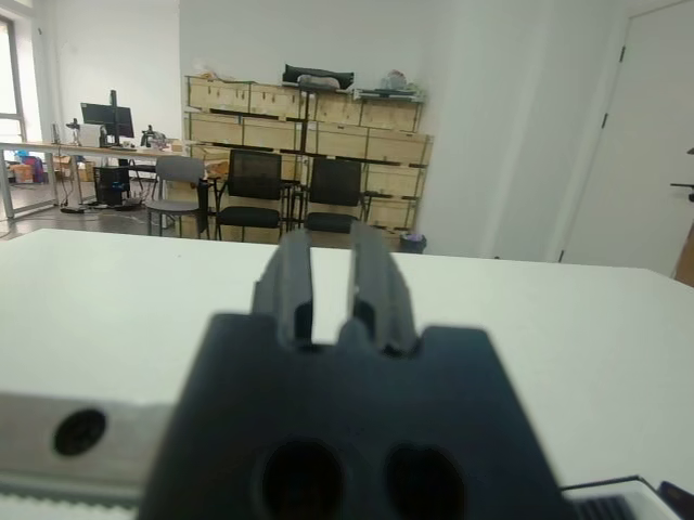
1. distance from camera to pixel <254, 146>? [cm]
289.0
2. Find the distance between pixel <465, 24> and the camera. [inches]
86.3
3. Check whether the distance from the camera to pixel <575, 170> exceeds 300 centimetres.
no
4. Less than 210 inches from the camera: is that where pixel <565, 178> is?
yes
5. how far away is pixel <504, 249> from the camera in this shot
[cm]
255.3
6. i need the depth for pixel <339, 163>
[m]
2.647
